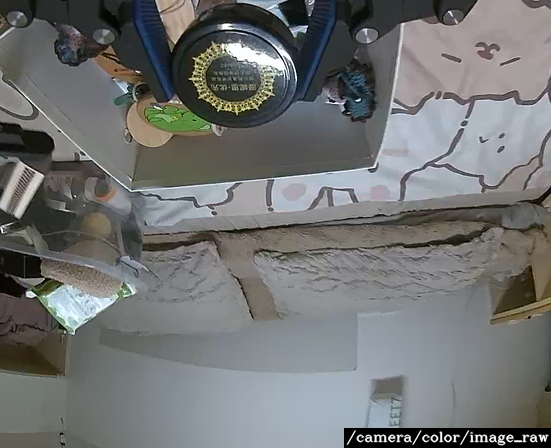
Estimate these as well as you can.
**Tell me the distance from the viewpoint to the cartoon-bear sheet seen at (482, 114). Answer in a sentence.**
From the look of it, the cartoon-bear sheet seen at (482, 114) is 14.7 inches from the camera.

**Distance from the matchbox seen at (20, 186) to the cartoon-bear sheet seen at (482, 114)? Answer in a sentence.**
The actual distance between the cartoon-bear sheet seen at (482, 114) and the matchbox seen at (20, 186) is close to 22.1 inches.

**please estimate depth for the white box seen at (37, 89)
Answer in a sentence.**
The picture puts the white box seen at (37, 89) at a depth of 7.6 inches.

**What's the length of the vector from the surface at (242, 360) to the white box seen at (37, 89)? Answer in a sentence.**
As the crow flies, the surface at (242, 360) to the white box seen at (37, 89) is 45.0 inches.

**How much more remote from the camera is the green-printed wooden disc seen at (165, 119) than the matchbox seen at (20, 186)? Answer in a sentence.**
The green-printed wooden disc seen at (165, 119) is more remote from the camera than the matchbox seen at (20, 186) by 6.5 inches.

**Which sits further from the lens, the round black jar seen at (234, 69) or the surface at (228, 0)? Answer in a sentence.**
Between the surface at (228, 0) and the round black jar seen at (234, 69), the one lying at greater depth is the surface at (228, 0).

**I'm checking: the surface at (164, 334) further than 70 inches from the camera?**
no

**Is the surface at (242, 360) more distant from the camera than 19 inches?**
yes

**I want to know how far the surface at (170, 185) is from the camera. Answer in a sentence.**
The surface at (170, 185) appears at a camera distance of 14.1 inches.

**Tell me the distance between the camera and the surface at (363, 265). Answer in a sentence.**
The surface at (363, 265) lies at roughly 30.0 inches from the camera.

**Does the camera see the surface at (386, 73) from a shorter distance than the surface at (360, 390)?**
yes

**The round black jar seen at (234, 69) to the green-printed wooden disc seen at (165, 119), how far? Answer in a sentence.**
The distance of the round black jar seen at (234, 69) from the green-printed wooden disc seen at (165, 119) is about 9.8 inches.

